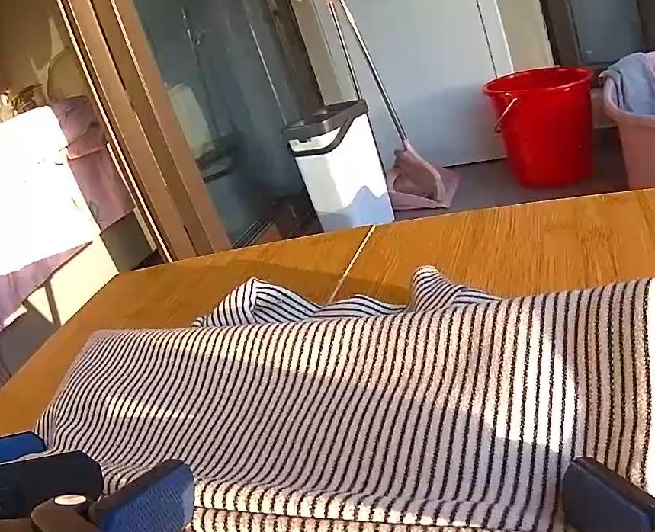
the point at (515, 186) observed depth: 5.8 ft
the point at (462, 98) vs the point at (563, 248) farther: the point at (462, 98)
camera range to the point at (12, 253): 5.0 ft
